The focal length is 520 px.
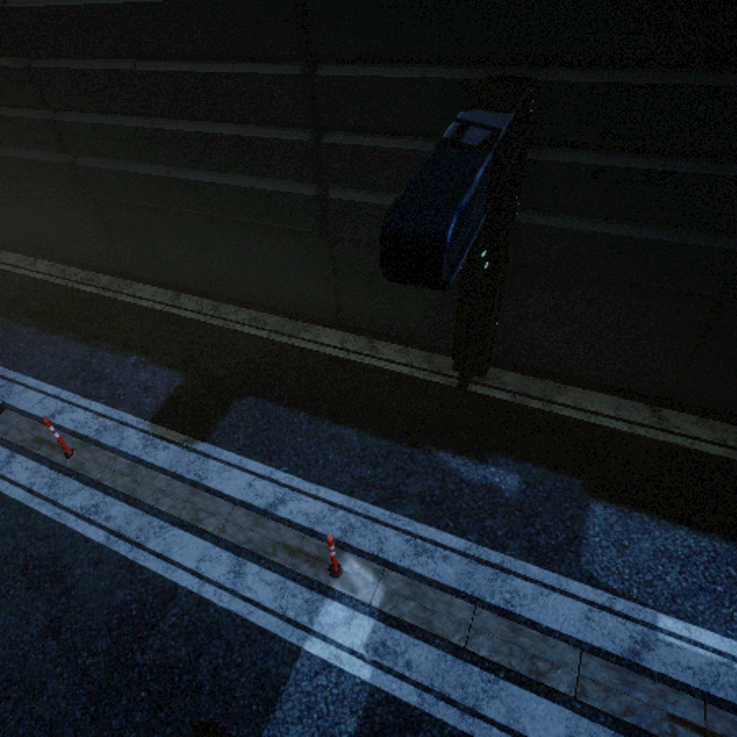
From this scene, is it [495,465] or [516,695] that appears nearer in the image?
[516,695]

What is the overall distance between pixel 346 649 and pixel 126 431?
17.8 ft

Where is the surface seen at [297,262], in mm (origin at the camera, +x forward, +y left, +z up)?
(10300, 1454, 2101)

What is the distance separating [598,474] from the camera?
8.38 m

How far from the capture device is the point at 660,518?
309 inches

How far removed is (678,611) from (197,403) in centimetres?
788

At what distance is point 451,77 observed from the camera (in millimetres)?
6856

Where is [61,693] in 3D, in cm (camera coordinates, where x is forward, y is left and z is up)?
(623, 389, -411)

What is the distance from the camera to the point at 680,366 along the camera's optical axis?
8.77m

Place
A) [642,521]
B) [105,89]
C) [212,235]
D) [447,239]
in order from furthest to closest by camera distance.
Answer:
[212,235] > [105,89] > [642,521] > [447,239]

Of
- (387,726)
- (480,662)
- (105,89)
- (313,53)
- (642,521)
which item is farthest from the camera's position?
(105,89)

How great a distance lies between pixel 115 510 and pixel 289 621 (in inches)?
135

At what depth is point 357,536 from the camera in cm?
771

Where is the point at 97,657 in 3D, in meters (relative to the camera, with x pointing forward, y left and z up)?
(6.53, 3.57, -3.80)

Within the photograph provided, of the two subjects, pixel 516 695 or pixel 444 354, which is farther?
pixel 444 354

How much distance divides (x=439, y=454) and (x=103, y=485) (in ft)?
18.5

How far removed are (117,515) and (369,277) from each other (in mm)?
6007

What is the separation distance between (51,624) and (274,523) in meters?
3.34

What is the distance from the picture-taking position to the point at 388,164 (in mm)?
7962

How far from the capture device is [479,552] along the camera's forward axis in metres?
7.52

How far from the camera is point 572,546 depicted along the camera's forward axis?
7571 millimetres

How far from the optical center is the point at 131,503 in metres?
8.17
